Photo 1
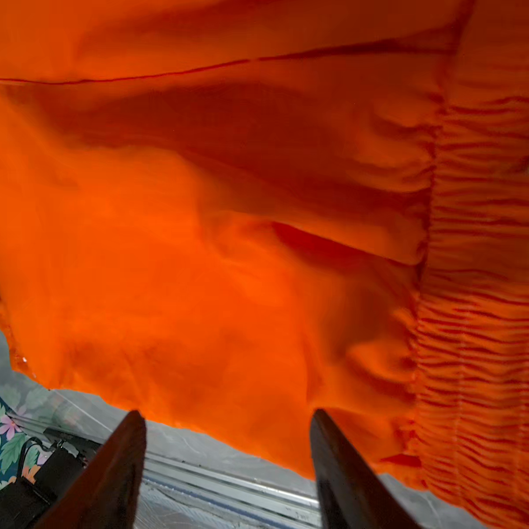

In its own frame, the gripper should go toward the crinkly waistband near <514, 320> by 3.5 inches to the right and 1.2 inches up.
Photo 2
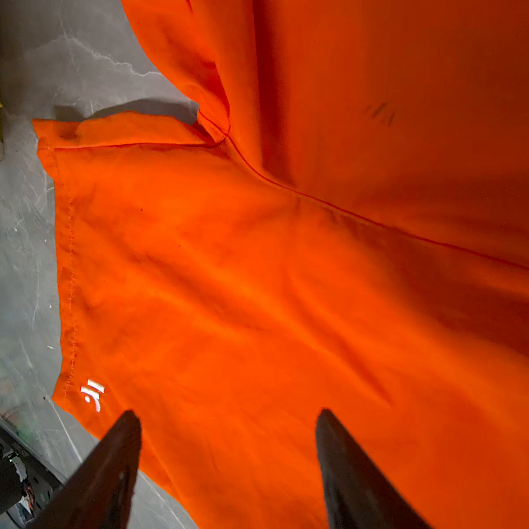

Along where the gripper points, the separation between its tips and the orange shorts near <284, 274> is 3.2 inches.
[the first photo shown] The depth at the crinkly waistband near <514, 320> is 3.6 inches.
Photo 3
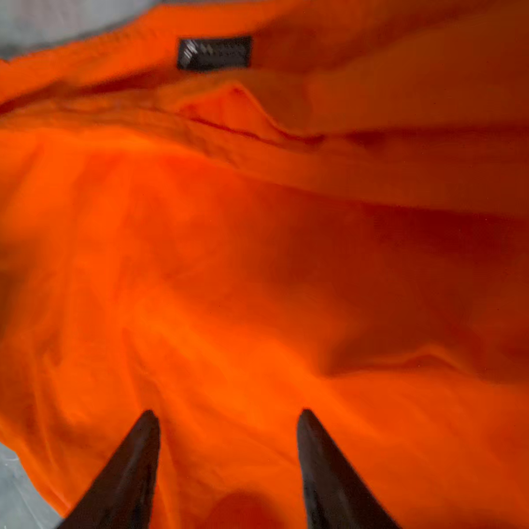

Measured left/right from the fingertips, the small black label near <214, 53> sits 0.1 inches to the left.
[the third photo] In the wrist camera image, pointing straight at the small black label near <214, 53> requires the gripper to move up.
